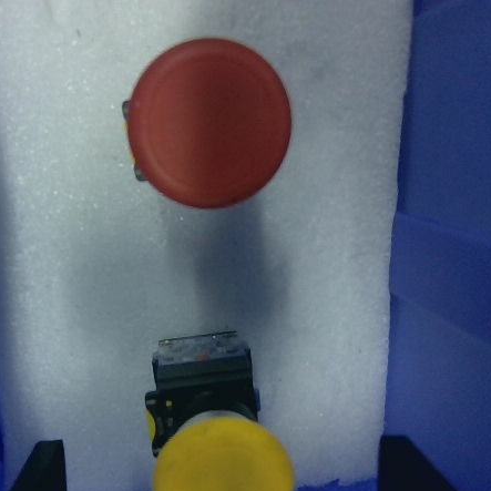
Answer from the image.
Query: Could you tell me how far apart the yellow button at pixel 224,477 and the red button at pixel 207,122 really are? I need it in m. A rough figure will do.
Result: 0.09 metres
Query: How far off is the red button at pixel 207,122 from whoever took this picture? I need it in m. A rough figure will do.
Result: 0.11 metres
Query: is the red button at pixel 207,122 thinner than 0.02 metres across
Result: no
